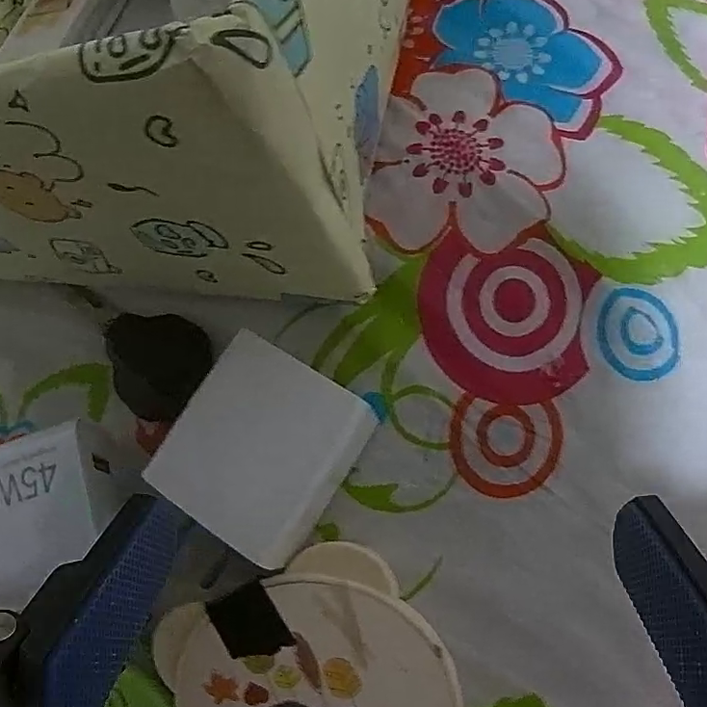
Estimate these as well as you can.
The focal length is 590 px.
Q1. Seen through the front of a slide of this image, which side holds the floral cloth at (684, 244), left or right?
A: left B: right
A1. B

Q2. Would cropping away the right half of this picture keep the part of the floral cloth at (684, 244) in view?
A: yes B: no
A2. B

